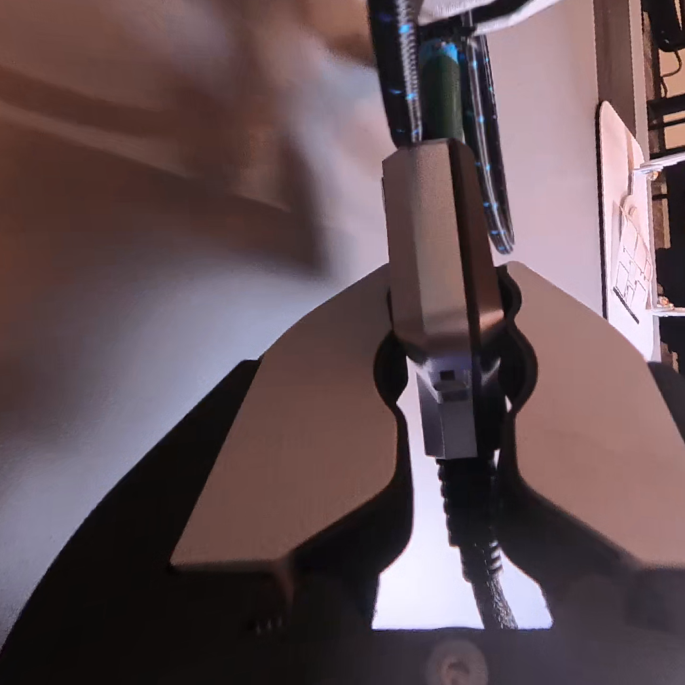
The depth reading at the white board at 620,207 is 41.9 cm.
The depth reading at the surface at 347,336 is 10.3 cm.
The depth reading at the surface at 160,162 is 13.7 cm.
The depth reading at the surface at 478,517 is 10.5 cm.
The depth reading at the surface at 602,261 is 38.9 cm.
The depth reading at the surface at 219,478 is 8.0 cm.
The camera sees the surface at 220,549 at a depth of 7.1 cm.
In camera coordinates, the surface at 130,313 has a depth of 13.2 cm.
